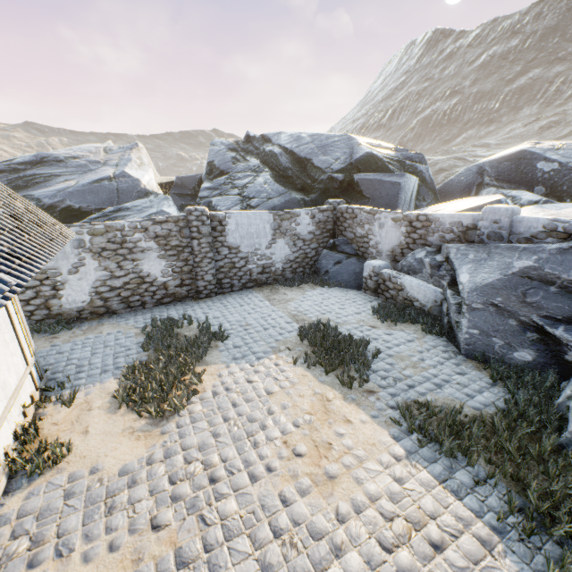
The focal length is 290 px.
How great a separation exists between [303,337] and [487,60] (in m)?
95.1

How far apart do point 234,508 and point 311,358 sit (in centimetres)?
322

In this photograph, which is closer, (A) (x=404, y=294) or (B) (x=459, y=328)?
(B) (x=459, y=328)

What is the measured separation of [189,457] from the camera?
14.3 ft

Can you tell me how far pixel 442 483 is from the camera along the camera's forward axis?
12.7 feet

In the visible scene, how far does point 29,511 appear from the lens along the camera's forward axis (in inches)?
144

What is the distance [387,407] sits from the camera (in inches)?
206

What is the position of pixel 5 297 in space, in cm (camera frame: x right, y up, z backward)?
(-253, -10, -258)

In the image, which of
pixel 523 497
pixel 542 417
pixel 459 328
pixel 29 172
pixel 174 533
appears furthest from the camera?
pixel 29 172

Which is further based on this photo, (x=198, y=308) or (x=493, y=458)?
(x=198, y=308)

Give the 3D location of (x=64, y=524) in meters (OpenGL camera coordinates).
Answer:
(-2.72, -2.93, -3.52)

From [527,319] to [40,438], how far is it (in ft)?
31.1

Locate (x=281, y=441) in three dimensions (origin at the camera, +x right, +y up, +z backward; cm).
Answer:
(-6, -250, -458)

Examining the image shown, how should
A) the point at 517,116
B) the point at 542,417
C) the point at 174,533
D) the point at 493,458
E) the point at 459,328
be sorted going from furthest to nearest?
the point at 517,116, the point at 459,328, the point at 542,417, the point at 493,458, the point at 174,533

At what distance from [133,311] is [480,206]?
1344 cm

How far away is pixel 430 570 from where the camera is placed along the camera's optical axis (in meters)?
3.02

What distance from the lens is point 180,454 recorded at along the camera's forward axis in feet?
14.4

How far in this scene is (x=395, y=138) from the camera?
74.1m

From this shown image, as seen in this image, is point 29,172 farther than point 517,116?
No

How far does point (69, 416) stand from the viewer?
5184 millimetres

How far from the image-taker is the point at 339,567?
3.06m

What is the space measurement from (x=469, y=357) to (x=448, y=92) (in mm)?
88280

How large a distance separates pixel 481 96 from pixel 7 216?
87.5 metres
